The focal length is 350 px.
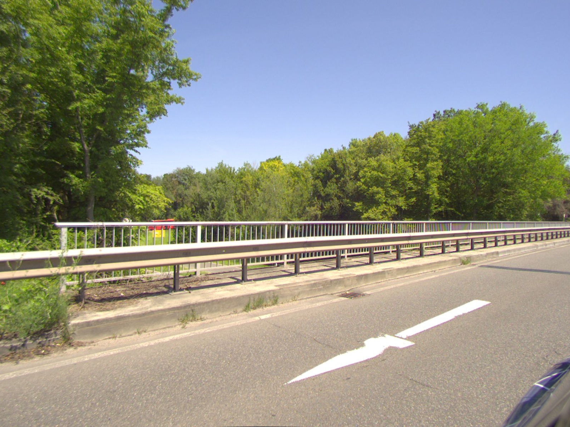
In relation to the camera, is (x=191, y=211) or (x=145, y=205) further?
(x=191, y=211)

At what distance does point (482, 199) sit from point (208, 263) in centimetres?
4250

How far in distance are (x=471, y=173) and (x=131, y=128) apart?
39058 mm

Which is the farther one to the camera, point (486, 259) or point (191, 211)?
point (191, 211)

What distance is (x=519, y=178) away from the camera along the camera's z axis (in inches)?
1537

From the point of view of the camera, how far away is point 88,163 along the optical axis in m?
12.4

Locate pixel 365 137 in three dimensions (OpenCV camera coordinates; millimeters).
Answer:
(11841, -10896, 53355)

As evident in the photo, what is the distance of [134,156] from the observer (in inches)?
630

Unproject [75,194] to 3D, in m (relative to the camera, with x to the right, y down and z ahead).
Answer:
(-8.81, -0.75, 14.32)

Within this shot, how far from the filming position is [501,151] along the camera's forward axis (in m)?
43.1

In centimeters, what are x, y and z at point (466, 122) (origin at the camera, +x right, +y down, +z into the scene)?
(1926, -928, 3894)

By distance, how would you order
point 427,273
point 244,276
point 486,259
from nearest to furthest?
point 427,273
point 486,259
point 244,276

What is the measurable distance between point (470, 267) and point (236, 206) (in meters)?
62.0

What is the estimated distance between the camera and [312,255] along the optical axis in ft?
28.0

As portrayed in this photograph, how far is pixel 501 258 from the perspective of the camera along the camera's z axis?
41.5 ft

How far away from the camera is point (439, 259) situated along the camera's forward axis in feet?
33.5

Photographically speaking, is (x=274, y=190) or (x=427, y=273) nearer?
(x=427, y=273)

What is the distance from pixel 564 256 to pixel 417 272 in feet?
27.2

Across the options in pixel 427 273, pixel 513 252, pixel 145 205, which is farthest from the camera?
pixel 145 205

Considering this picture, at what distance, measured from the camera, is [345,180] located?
4229 cm

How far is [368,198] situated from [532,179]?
1751 centimetres

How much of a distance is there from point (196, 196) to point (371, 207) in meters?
42.3

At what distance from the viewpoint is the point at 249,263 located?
7.38 metres
